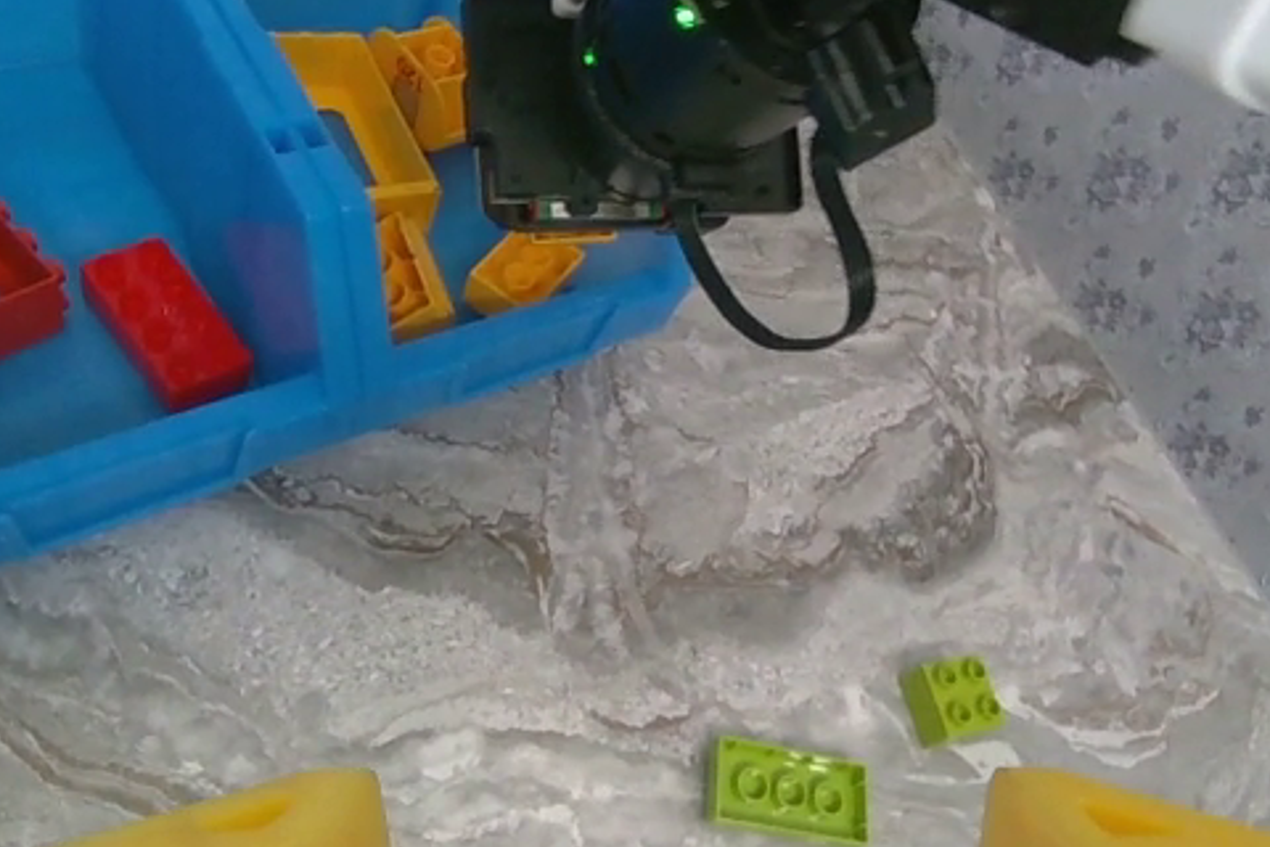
Suppose the image is rotated so its left edge becomes the top edge. Would the smaller green brick seen at x=953, y=700 be below or above the red block seen at x=168, y=321?
[A] above
[B] below
B
If this image were projected onto a thin translucent screen, which side of the red block seen at x=168, y=321 would the lime green brick seen at x=789, y=787 seem to be on, right or left, to someone standing behind the screen?
[A] left
[B] right
A
Which of the lime green brick seen at x=789, y=787 or the red block seen at x=168, y=321 has the larger y coordinate if y increases downward in the image?
[A] the red block
[B] the lime green brick
B
